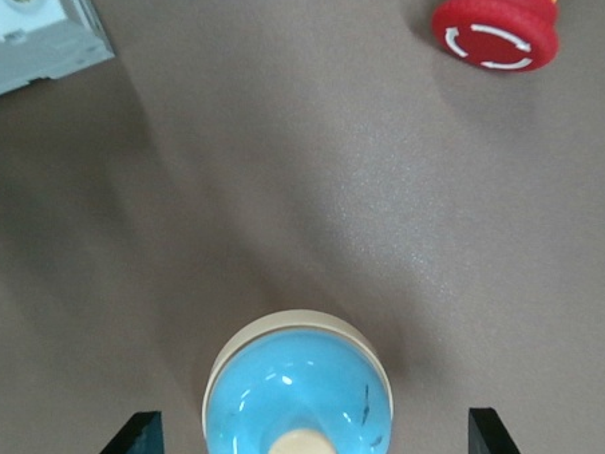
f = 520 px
With x increasing toward the image's left edge, which of the bell or the red-and-yellow stop button seen at (502, 23) has the larger x?

the bell

Compared with the right side of the image, does the left side show more or less of the red-and-yellow stop button seen at (502, 23)?

less

For a loop over y counting up from 0 in top-left-origin pixel coordinates, which is reached first, the red-and-yellow stop button seen at (502, 23) or the bell?

the red-and-yellow stop button

